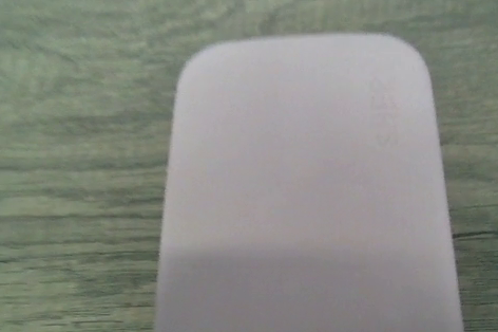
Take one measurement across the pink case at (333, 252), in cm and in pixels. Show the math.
True span ≈ 6.7 cm
Edge pixels: (160, 252), (453, 252)
Apparent span = 453 - 160 = 293 px
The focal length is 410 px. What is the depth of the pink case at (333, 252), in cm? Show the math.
Distance = focal length · true span / apparent span = 410 · 6.7 / 293 = 9.4 cm
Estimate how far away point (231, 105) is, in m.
0.107
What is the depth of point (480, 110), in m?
0.135
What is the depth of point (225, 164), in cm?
10.2
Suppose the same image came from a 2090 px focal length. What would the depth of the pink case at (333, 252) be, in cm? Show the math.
Distance = focal length · true span / apparent span = 2090 · 6.7 / 293 = 47.8 cm
